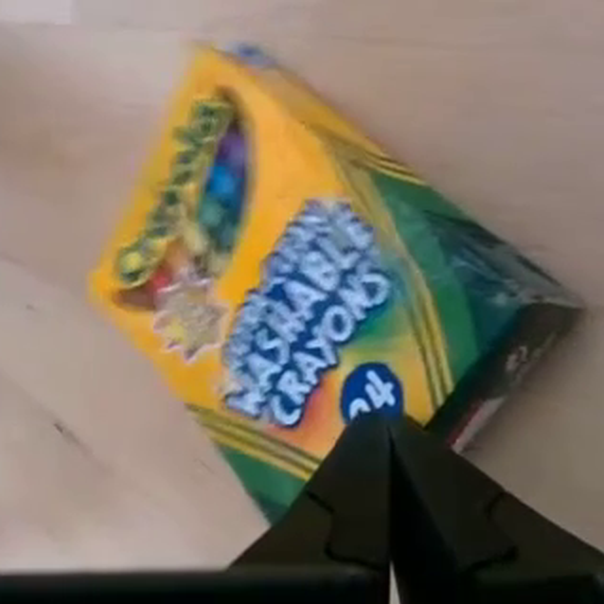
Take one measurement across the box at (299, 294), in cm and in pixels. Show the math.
Actual size: about 7.1 cm
Edge pixels: (201, 421), (403, 163)
Size in the image = sqrt((403 - 201)^2 + (421 - 163)^2) = 328 px
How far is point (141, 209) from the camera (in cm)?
15.2
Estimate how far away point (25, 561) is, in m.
0.239
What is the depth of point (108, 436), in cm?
20.3
